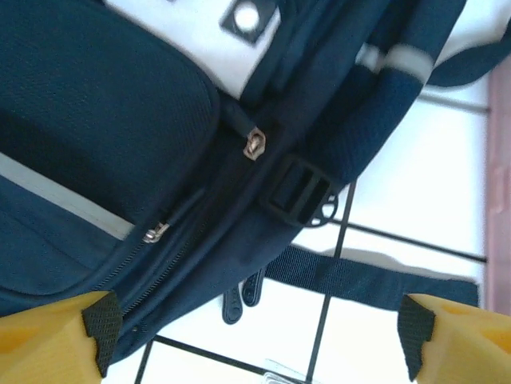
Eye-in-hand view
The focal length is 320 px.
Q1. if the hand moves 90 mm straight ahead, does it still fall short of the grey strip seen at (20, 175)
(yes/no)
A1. no

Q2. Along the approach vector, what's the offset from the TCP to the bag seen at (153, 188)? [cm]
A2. 7.5 cm

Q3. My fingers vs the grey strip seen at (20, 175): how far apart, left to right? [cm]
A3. left by 11.2 cm

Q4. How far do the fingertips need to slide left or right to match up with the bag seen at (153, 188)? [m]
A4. left by 0.053 m

